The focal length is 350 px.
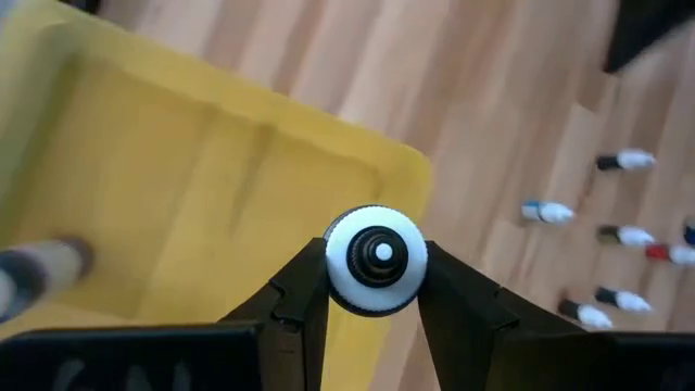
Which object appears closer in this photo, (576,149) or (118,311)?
(118,311)

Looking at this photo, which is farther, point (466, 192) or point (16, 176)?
point (466, 192)

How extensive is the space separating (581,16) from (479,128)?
17.6cm

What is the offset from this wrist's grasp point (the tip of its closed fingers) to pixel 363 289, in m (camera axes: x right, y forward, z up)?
(-0.007, -0.019, -0.004)

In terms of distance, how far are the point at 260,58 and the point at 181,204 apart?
0.416 feet

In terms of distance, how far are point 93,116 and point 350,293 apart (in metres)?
0.245

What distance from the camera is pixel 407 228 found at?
0.094m

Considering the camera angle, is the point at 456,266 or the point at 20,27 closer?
the point at 456,266

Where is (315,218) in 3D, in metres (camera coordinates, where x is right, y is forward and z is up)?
(-0.028, 0.287, -0.016)

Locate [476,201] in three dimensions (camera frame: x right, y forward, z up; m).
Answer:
(0.118, 0.330, -0.003)

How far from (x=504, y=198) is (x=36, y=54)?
36.6 cm

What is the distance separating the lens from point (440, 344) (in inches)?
3.26

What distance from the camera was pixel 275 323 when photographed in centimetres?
6.1

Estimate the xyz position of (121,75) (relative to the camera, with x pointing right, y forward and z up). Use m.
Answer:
(-0.160, 0.244, 0.086)

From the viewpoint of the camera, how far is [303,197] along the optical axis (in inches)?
11.17

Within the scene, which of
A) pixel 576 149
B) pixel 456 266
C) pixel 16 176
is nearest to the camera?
pixel 456 266

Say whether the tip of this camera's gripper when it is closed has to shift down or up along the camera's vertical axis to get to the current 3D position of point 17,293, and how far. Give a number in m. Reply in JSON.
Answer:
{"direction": "down", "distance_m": 0.026}

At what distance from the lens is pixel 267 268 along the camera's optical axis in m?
0.276

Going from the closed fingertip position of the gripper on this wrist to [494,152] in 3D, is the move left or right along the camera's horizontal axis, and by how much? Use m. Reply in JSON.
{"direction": "right", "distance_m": 0.128}

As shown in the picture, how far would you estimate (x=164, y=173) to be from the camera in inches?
10.00

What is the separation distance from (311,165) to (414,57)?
13.5cm

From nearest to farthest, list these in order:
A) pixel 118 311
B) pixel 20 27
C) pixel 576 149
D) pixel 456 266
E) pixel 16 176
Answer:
pixel 456 266
pixel 20 27
pixel 16 176
pixel 118 311
pixel 576 149

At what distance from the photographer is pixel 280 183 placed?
0.914 feet

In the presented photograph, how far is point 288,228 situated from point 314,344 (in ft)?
0.690

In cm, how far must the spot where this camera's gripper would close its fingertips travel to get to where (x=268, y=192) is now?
18.3

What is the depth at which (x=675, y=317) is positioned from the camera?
1.336ft

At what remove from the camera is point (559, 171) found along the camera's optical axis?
0.358 metres
